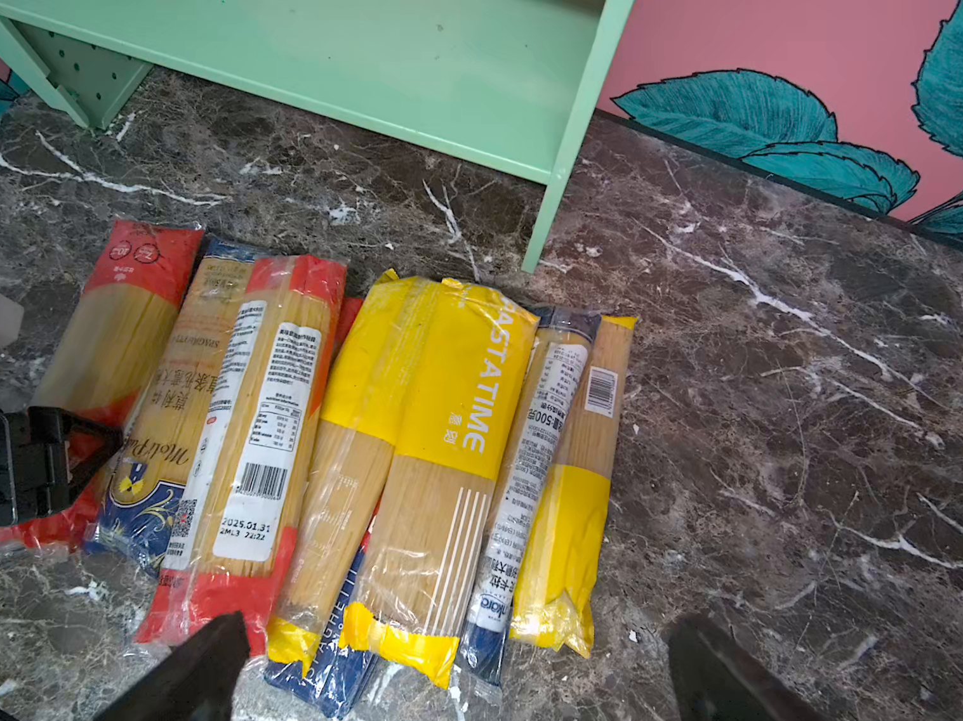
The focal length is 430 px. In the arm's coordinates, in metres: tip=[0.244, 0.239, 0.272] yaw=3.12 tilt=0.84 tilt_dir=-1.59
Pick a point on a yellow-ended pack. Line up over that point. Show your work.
Yellow-ended pack: at (404, 616)
Going straight down, the gripper lands at: (452, 594)
Error right in the image ≈ -0.030 m
Error up in the image ≈ -0.012 m
Image right, in the arm's axes = (cos(yaw), sin(yaw)) = (cos(3.12), sin(3.12)) = (-1.000, 0.022)
Image up, in the arm's axes = (-sin(yaw), cos(yaw)) = (-0.022, -1.000)
Move = error right · image right + error up · image up = -0.030 · (-1.000, 0.022) + (-0.012) · (-0.022, -1.000) = (0.030, 0.011) m
Target = tip + move = (0.244, 0.239) + (0.030, 0.011) = (0.274, 0.250) m
Length of the move = √(0.030² + 0.011²) = 0.032 m
Lined up to begin with (within 0.02 m)? 0.032 ≥ 0.02, so no
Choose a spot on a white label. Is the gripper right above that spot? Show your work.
White label: at (268, 455)
Going straight down, the gripper lands at: (452, 594)
Error right in the image ≈ -0.128 m
Error up in the image ≈ 0.084 m
Image right, in the arm's axes = (cos(yaw), sin(yaw)) = (cos(3.12), sin(3.12)) = (-1.000, 0.022)
Image up, in the arm's axes = (-sin(yaw), cos(yaw)) = (-0.022, -1.000)
Move = error right · image right + error up · image up = -0.128 · (-1.000, 0.022) + 0.084 · (-0.022, -1.000) = (0.126, -0.087) m
Target = tip + move = (0.244, 0.239) + (0.126, -0.087) = (0.370, 0.152) m
Length of the move = √(0.126² + (-0.087)²) = 0.153 m
Lined up (within 0.02 m)? 0.153 ≥ 0.02, so no
